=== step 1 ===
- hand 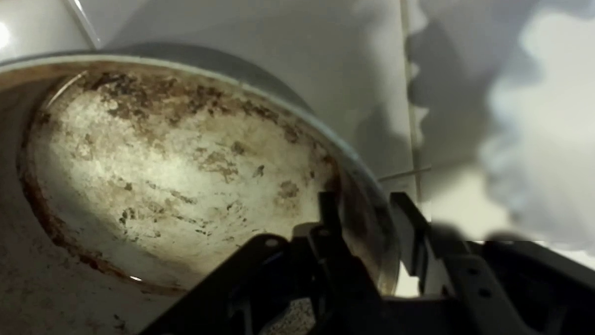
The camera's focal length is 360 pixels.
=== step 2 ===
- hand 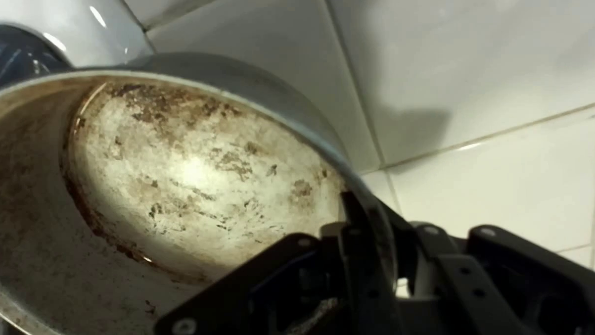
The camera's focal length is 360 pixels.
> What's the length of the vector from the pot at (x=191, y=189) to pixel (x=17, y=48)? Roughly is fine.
0.10 meters or so.
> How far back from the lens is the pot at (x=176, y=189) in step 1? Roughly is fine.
The depth is 0.17 meters.
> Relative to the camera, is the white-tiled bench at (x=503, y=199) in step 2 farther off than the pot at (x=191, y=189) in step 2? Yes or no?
Yes
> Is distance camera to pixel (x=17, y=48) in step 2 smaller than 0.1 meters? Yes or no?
No
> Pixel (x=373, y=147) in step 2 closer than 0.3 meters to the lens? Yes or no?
Yes
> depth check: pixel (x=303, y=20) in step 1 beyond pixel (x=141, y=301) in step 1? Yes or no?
No
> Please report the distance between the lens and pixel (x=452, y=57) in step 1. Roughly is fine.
About 0.14 meters from the camera.
